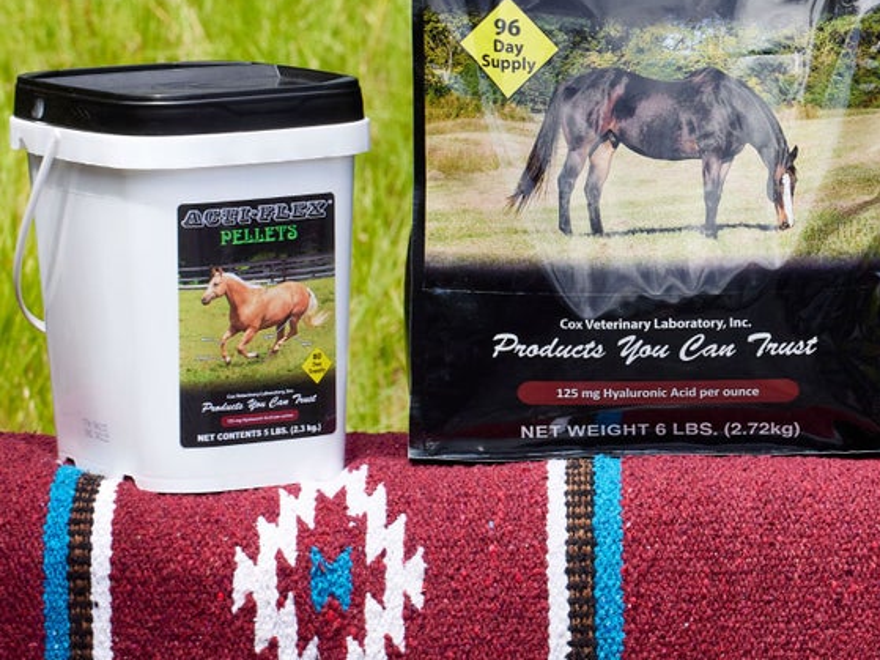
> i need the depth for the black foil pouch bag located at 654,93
Approximately 142 cm
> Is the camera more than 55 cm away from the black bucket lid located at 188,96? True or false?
True
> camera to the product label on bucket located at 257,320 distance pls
Approximately 134 cm
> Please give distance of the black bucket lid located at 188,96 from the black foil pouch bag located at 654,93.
Approximately 26 cm
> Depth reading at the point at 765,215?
Approximately 141 cm
